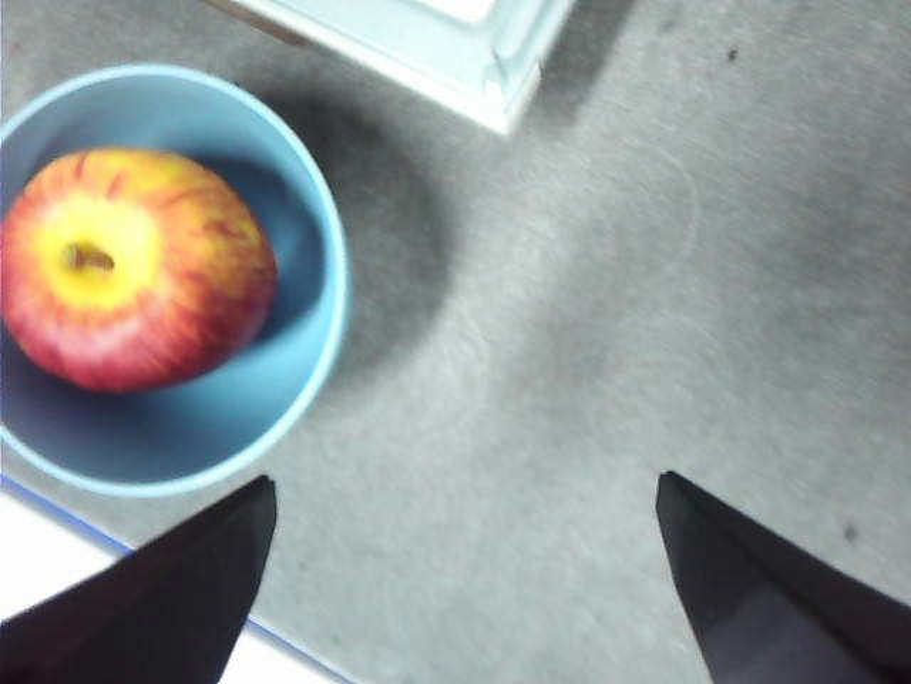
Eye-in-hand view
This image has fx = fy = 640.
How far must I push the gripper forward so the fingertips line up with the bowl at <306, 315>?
113 millimetres
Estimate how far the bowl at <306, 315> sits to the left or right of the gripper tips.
58 millimetres to the left
